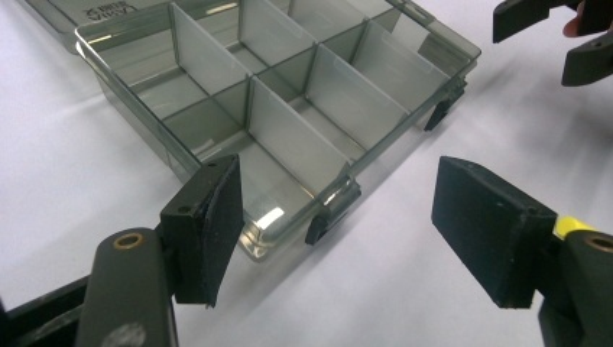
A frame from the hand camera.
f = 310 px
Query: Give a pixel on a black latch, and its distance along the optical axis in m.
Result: (328, 217), 0.130 m
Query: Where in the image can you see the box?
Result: (289, 109)
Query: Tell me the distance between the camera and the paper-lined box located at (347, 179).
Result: Paper-lined box not visible
